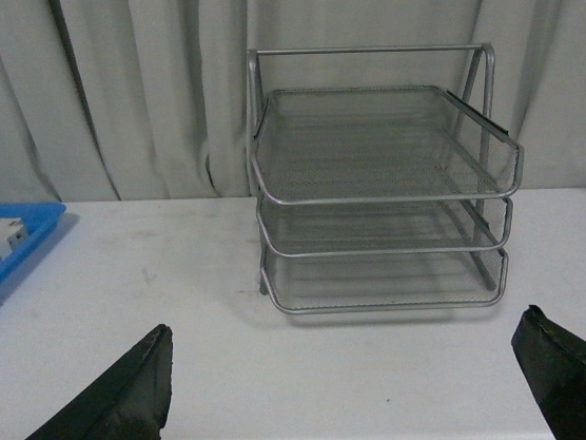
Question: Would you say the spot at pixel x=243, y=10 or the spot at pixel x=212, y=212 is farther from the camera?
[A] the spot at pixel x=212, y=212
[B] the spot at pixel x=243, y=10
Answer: A

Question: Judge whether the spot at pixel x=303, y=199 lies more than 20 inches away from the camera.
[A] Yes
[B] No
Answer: B

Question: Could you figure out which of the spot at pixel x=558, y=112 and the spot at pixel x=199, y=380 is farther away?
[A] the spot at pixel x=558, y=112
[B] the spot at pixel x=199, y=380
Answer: A

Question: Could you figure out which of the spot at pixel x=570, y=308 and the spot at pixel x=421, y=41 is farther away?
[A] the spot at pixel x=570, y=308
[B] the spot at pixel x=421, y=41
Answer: B

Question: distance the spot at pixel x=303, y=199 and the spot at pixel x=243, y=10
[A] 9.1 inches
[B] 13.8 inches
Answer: B

